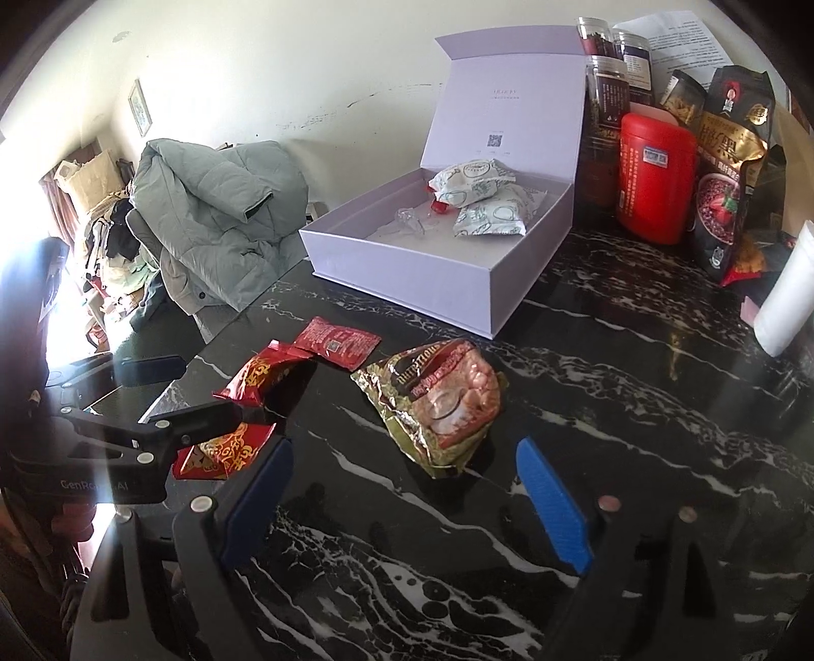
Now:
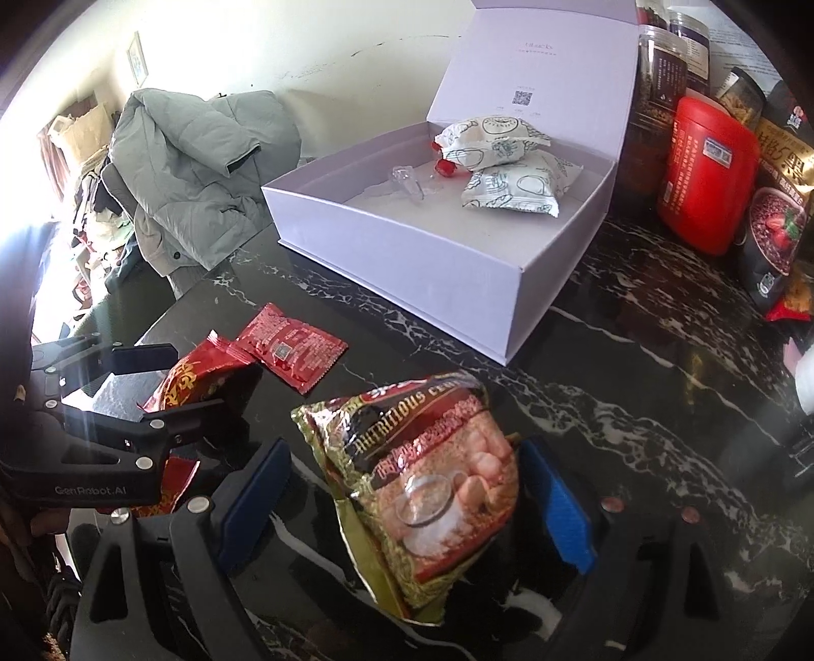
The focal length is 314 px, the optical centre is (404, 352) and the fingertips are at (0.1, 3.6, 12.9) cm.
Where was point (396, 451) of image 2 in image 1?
[424, 380]
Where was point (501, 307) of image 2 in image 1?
[482, 299]
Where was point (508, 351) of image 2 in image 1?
[493, 329]
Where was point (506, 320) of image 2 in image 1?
[486, 307]
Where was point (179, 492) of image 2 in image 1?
[259, 447]
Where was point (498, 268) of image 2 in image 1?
[476, 272]
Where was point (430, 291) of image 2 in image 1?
[436, 297]
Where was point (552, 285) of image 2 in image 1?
[523, 283]
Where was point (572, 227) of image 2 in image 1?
[531, 237]
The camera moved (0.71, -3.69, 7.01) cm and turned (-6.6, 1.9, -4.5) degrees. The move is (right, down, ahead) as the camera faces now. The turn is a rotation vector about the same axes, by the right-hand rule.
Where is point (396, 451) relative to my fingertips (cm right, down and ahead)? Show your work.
Same point in image 1: (424, 380)
Lens distortion: small
Without the rotation = (424, 380) rotated by (6.6, -1.9, 4.5) degrees = (413, 345)
Shift in y = 345 − 451 = -106 px
Pixels from centre = 345 − 352 = -7 px
Depth = (focal length × move down − pixels from centre × move ahead) / shift = (314 × (-3.69) − (-7) × 7.01) / (-106) = (-1158.66 − (-49.07)) / (-106) = -1109.59 / (-106) = 10.5 cm
Right of the camera ≈ -0.3 cm
Down from the camera ≈ 3.5 cm
Offset = (right, down, depth) − fingertips = (-0.3, 3.5, 10.5) − (0.1, 3.6, 12.9) = (-0.4, -0.1, -2.4) cm
Between the fingers? yes
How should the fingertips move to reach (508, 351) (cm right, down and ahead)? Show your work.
Same point in image 1: (493, 329)
Lens distortion: small
Without the rotation = (493, 329) rotated by (6.6, -1.9, 4.5) degrees = (486, 299)
Shift in y = 299 − 351 = -52 px
Pixels from centre = 299 − 352 = -53 px
Depth = (focal length × move down − pixels from centre × move ahead) / shift = (314 × (-3.69) − (-53) × 7.01) / (-52) = (-1158.66 − (-371.53)) / (-52) = -787.13 / (-52) = 15.1 cm
Right of the camera ≈ 5.3 cm
Down from the camera ≈ 0.0 cm
Offset = (right, down, depth) − fingertips = (5.3, 0.0, 15.1) − (0.1, 3.6, 12.9) = (5.2, -3.6, 2.2) cm
Between the fingers? no
